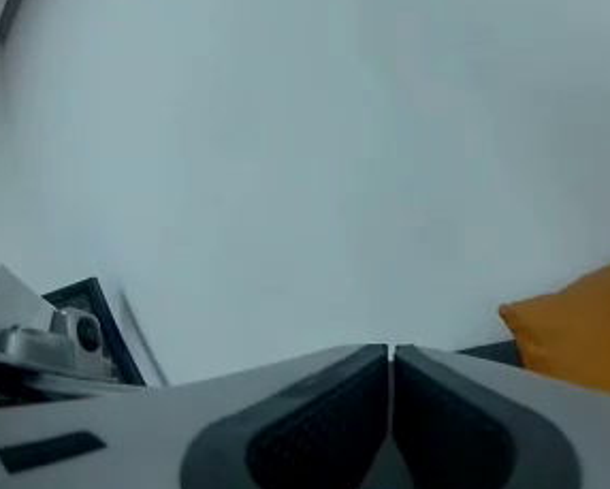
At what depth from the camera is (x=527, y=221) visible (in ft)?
1.330

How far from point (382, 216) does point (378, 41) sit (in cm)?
29.5

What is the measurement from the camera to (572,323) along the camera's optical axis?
312 mm

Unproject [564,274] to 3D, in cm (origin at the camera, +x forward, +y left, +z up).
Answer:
(39.7, -39.0, -6.3)

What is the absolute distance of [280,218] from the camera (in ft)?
2.149

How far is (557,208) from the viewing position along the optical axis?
0.375 meters

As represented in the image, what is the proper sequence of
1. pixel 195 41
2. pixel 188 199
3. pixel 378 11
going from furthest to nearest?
pixel 188 199, pixel 195 41, pixel 378 11

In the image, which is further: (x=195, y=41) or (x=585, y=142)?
(x=195, y=41)

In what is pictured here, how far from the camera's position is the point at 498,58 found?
35.4 centimetres

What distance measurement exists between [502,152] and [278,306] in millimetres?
551

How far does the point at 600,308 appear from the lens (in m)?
0.291

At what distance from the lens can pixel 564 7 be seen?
27.5cm

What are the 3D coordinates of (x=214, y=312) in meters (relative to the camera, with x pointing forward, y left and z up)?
(0.872, 0.238, -0.179)

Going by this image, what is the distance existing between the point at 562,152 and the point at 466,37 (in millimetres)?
228

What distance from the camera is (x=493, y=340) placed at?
0.491 meters

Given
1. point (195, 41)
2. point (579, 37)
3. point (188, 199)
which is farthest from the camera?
point (188, 199)

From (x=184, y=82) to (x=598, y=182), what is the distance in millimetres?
853

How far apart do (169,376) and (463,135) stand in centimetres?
120.8

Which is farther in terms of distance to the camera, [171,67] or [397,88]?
[171,67]

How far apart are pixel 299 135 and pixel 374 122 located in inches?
5.86

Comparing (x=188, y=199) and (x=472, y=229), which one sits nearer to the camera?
(x=472, y=229)

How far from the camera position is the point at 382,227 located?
1.771ft

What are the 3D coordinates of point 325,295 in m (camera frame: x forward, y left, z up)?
(0.654, -0.038, -0.102)
